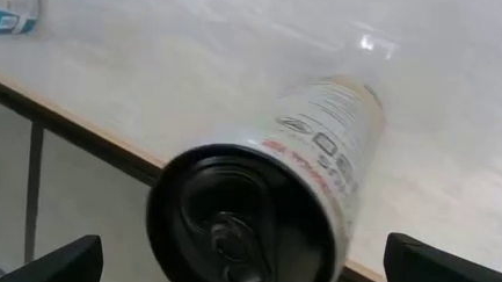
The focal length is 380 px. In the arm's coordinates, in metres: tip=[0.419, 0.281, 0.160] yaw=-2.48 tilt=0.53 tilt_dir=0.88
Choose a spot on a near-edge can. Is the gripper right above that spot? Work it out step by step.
Near-edge can: at (268, 204)
Spot straight below the gripper: (252, 256)
Gap right in the picture ≈ 0.003 m
Gap up in the picture ≈ 0.019 m
Picture right, in the arm's axes = (cos(yaw), sin(yaw)) = (cos(-2.48), sin(-2.48)) = (-0.789, -0.614)
Picture up, in the arm's axes = (-sin(yaw), cos(yaw)) = (0.614, -0.789)
Move = gap right × picture right + gap up × picture up = 0.003 × (-0.789, -0.614) + 0.019 × (0.614, -0.789) = (0.009, -0.017) m
New position = tip + move = (0.419, 0.281) + (0.009, -0.017) = (0.428, 0.264) m
Distance to move = √(0.009² + (-0.017)²) = 0.019 m
Lined up (within 0.02 m)? 0.019 < 0.02, so yes
